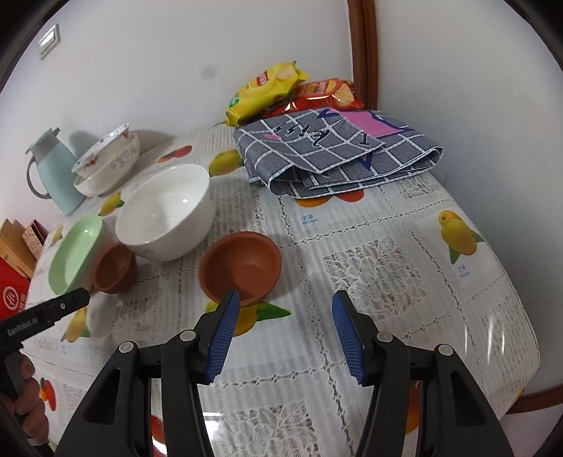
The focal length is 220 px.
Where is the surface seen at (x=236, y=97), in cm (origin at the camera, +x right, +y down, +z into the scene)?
(-10.0, -28.9, 36.4)

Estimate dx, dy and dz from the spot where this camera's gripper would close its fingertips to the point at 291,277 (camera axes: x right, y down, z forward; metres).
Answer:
(0.003, -0.003, 0.062)

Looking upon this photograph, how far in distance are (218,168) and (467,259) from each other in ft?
1.170

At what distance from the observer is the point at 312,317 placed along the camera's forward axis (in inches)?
6.51

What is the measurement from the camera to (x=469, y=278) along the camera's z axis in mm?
152

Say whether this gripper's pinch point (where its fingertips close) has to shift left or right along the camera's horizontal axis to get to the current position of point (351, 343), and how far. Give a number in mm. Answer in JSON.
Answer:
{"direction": "right", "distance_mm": 26}

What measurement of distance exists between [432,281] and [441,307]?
0.026 metres

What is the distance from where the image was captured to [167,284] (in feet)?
0.660

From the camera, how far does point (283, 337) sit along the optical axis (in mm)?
158

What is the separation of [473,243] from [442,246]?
0.047 meters

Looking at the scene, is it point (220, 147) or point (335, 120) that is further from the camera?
point (220, 147)

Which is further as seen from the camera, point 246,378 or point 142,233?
point 142,233

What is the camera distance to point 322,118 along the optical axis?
29.2cm

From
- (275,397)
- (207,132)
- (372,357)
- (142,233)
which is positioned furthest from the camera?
(207,132)

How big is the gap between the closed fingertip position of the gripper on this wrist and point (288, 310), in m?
0.048

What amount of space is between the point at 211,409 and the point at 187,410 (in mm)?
123

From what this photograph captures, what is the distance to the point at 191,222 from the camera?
179 mm

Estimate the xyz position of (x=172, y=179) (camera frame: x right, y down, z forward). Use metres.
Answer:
(-0.143, -0.076, 0.239)

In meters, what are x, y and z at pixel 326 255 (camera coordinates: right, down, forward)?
(0.038, 0.014, 0.200)

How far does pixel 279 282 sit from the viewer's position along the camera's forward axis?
7.49 inches

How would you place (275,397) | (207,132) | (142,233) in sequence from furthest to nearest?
(207,132) → (142,233) → (275,397)

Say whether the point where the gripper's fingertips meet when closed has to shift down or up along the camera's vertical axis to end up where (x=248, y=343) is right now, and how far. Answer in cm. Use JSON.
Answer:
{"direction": "down", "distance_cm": 4.6}

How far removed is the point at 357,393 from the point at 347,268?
0.355 feet

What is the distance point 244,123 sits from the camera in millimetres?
397

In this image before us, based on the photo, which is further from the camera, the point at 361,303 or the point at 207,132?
the point at 207,132

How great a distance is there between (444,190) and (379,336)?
0.841 ft

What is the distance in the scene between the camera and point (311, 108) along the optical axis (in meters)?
0.357
